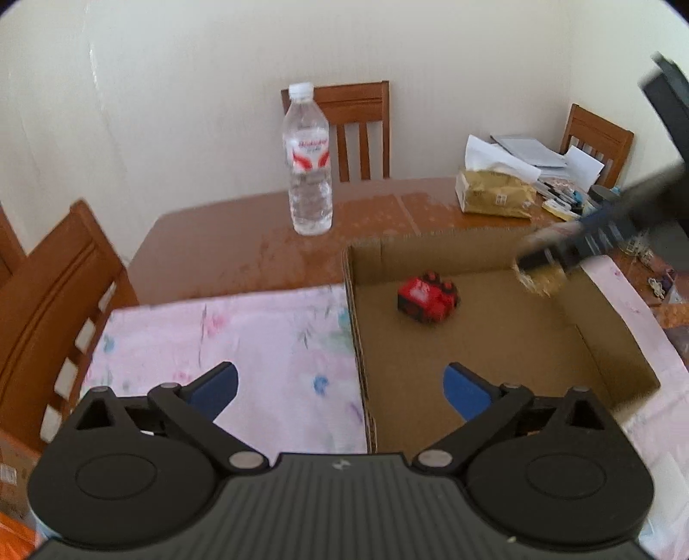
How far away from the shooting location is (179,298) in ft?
1.284

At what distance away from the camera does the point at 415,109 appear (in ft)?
3.556

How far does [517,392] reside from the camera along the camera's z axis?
0.279 feet

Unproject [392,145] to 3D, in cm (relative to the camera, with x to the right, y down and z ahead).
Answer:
(20.7, -57.3, 117.9)

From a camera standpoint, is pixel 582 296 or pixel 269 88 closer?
pixel 582 296

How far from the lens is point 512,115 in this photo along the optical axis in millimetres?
1108

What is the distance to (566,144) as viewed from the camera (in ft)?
3.571

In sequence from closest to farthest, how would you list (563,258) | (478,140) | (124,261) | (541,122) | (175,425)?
1. (175,425)
2. (563,258)
3. (478,140)
4. (541,122)
5. (124,261)

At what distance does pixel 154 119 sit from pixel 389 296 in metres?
1.181

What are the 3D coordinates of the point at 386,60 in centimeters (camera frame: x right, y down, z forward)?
(16.9, -83.4, 94.4)

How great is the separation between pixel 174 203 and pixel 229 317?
3.635 ft

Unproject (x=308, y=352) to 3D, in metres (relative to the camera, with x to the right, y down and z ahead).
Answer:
(-0.032, 0.063, 0.315)

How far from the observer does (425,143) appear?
118.7cm

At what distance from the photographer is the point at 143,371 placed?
0.982 feet

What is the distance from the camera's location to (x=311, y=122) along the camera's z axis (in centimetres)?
37.4

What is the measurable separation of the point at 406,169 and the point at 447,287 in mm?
1080

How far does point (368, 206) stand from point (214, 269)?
26.9 cm

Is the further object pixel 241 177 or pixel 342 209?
pixel 241 177

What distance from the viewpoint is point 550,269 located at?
0.181 metres

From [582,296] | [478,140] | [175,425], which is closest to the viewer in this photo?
[175,425]

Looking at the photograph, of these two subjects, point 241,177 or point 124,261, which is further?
point 124,261

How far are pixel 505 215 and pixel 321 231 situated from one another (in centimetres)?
31.3

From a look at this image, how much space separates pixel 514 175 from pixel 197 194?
1.177m
